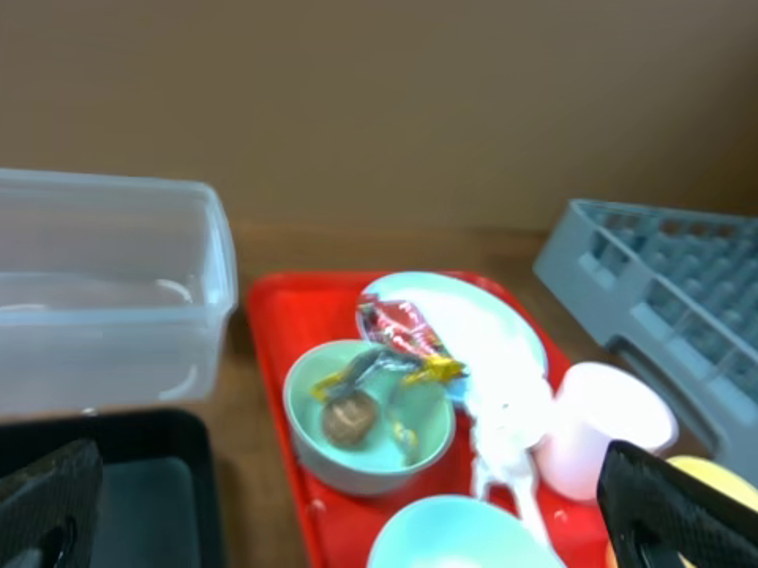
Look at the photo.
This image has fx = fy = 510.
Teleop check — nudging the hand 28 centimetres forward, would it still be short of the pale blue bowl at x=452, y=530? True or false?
False
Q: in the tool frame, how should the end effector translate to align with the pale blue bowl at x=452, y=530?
Right 5.8 centimetres, down 19.7 centimetres
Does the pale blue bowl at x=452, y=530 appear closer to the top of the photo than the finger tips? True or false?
False
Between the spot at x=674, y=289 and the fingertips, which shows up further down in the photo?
The fingertips
